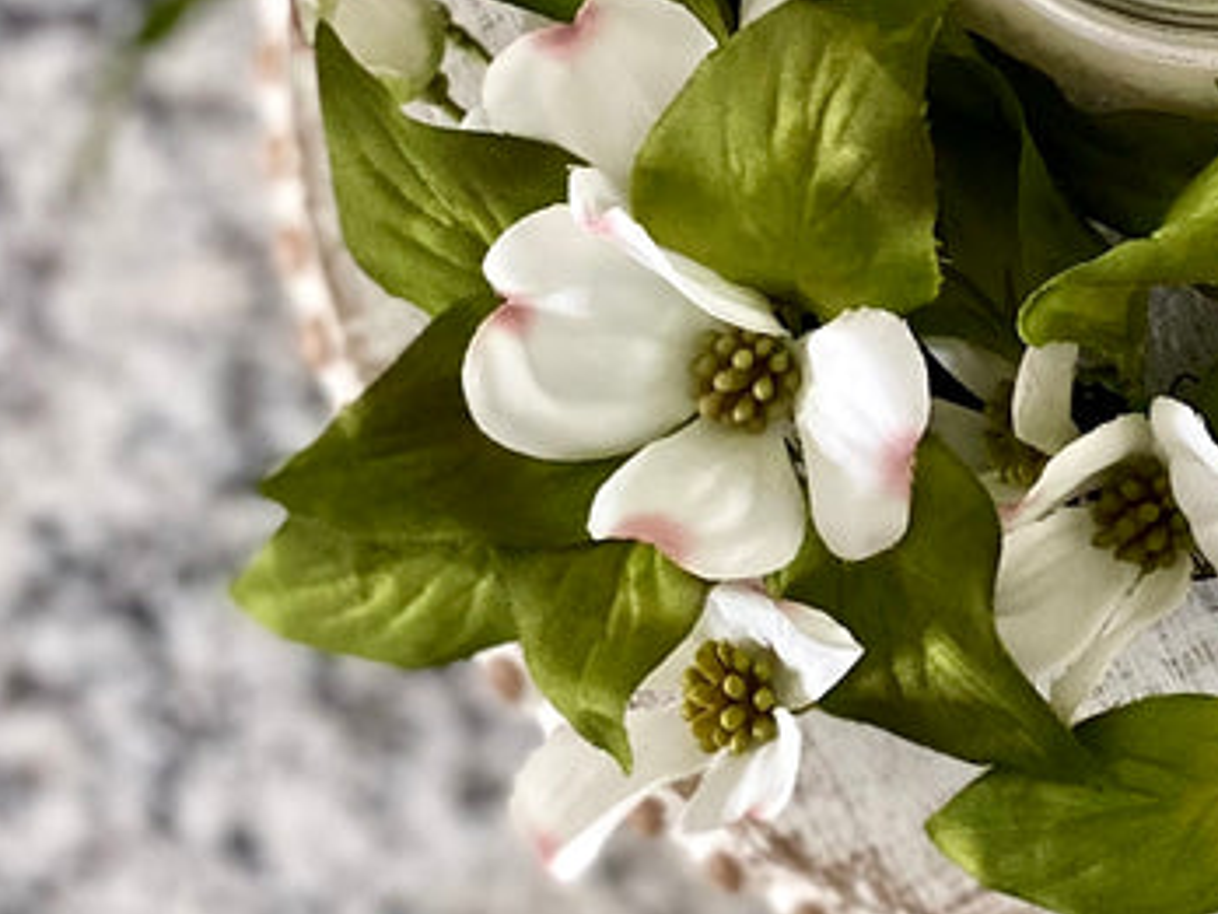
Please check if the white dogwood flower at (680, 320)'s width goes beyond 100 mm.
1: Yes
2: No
2
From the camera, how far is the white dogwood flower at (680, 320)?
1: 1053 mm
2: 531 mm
2
